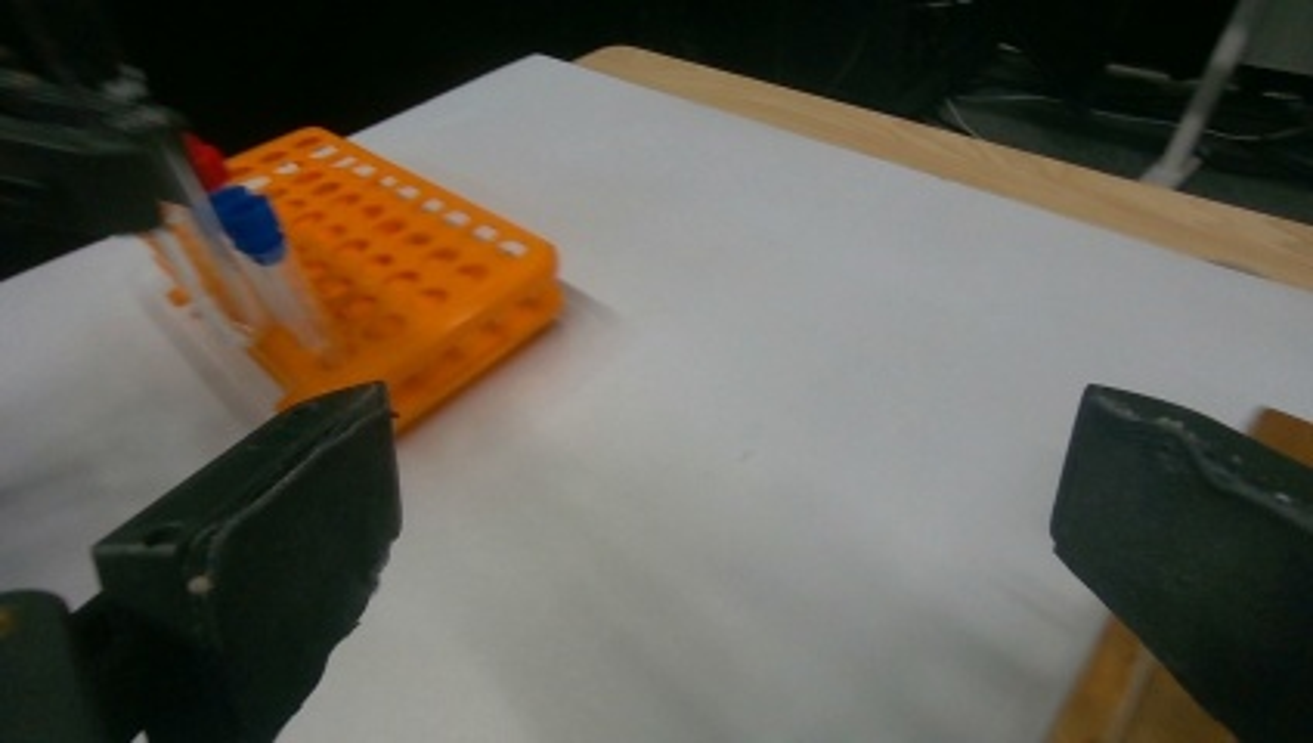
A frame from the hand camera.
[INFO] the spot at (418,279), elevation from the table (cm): 4
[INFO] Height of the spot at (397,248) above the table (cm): 5
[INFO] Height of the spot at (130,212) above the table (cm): 14
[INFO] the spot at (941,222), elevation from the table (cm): 0
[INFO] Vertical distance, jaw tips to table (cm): 14
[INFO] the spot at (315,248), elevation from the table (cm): 5
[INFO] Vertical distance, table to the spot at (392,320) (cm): 4
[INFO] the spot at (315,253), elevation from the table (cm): 5
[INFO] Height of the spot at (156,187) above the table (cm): 15
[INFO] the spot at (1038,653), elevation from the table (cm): 0
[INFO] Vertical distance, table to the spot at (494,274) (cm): 5
